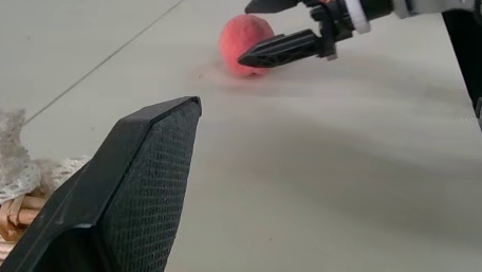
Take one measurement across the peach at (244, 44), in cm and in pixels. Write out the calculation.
Physical size ~ 6.2 cm
Edges: (238, 76), (251, 15)
Apparent size = sqrt((251 - 238)**2 + (76 - 15)**2) = 62 px
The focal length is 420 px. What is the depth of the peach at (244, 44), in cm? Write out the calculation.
Distance = focal length * physical size / apparent size = 420 * 6.2 / 62 = 42.0 cm
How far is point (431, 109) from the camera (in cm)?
38.4
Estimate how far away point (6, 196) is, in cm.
13.7
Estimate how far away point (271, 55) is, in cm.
38.2
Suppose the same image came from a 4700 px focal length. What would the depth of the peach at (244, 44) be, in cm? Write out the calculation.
Distance = focal length * physical size / apparent size = 4700 * 6.2 / 62 = 470.0 cm
